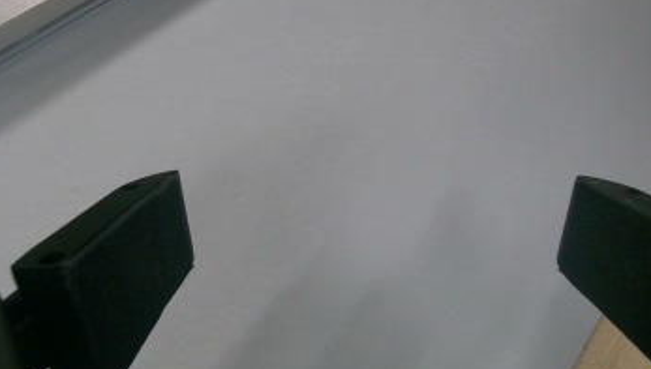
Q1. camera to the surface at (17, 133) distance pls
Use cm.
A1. 18.0 centimeters

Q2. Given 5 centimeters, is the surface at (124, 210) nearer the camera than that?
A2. no

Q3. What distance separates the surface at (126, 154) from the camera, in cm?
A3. 17.0 centimeters

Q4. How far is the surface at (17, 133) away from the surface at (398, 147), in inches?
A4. 6.3 inches

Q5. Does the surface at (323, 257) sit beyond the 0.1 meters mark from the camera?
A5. yes

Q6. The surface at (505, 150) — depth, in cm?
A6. 16.0 centimeters

